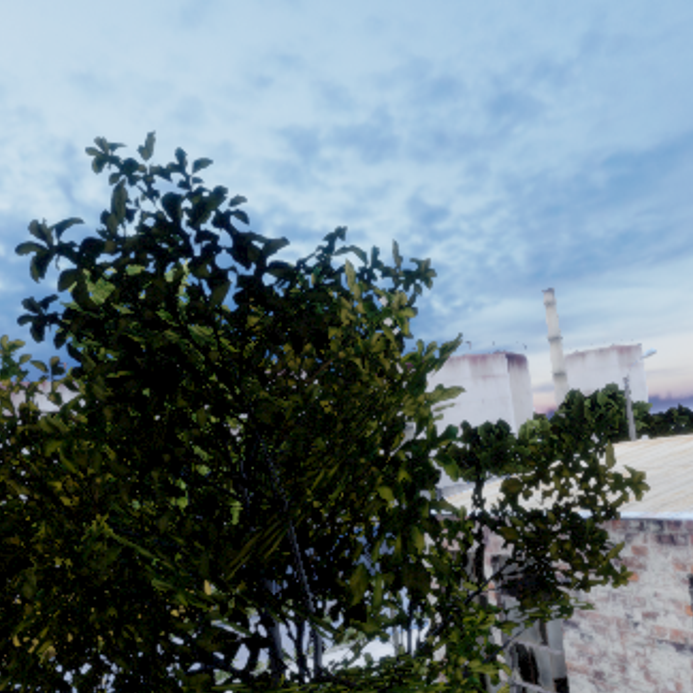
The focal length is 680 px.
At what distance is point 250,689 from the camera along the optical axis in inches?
156

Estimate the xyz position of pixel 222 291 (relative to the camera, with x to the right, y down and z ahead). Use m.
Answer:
(-0.58, -0.23, 3.52)

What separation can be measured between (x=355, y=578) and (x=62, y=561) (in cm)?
177

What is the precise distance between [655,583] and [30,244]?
313 inches

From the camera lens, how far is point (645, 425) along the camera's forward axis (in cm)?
5534

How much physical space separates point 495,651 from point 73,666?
3.95 metres

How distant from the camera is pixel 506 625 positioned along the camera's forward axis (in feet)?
19.2

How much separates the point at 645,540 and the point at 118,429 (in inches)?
288

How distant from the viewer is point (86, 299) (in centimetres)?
332

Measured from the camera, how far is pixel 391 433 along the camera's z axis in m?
4.61

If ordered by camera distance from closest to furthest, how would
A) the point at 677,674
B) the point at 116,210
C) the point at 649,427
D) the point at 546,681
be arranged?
the point at 116,210
the point at 677,674
the point at 546,681
the point at 649,427

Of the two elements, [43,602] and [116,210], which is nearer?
[116,210]

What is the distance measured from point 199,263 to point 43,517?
339cm

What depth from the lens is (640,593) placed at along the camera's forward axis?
8275mm

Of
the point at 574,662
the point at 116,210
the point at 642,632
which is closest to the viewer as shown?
the point at 116,210

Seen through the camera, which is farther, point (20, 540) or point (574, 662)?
point (574, 662)

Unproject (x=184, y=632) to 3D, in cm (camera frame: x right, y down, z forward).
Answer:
(-113, 203, 469)

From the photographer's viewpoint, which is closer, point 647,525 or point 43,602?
point 43,602

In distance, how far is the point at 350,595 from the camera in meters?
3.46

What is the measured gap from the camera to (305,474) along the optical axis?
4.38 m

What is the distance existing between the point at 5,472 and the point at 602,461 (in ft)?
38.3

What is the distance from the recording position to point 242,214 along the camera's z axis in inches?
224

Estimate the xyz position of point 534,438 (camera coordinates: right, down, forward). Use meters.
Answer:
(15.86, 7.92, 55.45)
